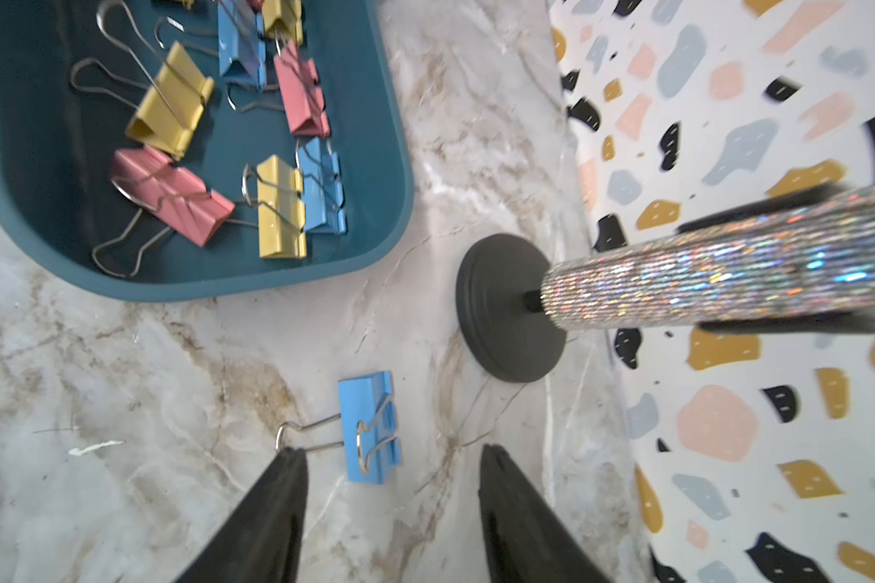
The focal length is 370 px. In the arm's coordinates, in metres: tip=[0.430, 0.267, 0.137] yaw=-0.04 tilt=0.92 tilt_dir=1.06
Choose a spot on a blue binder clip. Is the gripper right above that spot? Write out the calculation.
Blue binder clip: at (316, 162)
Spot straight below the gripper: (277, 425)
Gap right in the picture ≈ 0.000 m
Gap up in the picture ≈ 0.132 m
Picture right, in the arm's axes = (cos(yaw), sin(yaw)) = (cos(-0.04), sin(-0.04)) = (0.999, -0.040)
Picture up, in the arm's axes = (-sin(yaw), cos(yaw)) = (0.040, 0.999)
Move = gap right × picture right + gap up × picture up = 0.000 × (0.999, -0.040) + 0.132 × (0.040, 0.999) = (0.005, 0.132) m
Target = tip + move = (0.430, 0.267) + (0.005, 0.132) = (0.435, 0.399) m
Length of the move = √(0.005² + 0.132²) = 0.132 m
Lined up (within 0.02 m)? 0.132 ≥ 0.02, so no
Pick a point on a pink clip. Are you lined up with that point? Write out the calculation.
Pink clip: at (161, 187)
Spot straight below the gripper: (277, 425)
Gap right in the picture ≈ -0.072 m
Gap up in the picture ≈ 0.101 m
Picture right, in the arm's axes = (cos(yaw), sin(yaw)) = (cos(-0.04), sin(-0.04)) = (0.999, -0.040)
Picture up, in the arm's axes = (-sin(yaw), cos(yaw)) = (0.040, 0.999)
Move = gap right × picture right + gap up × picture up = -0.072 × (0.999, -0.040) + 0.101 × (0.040, 0.999) = (-0.068, 0.104) m
Target = tip + move = (0.430, 0.267) + (-0.068, 0.104) = (0.362, 0.371) m
Length of the move = √((-0.068)² + 0.104²) = 0.124 m
Lined up (within 0.02 m)? 0.124 ≥ 0.02, so no
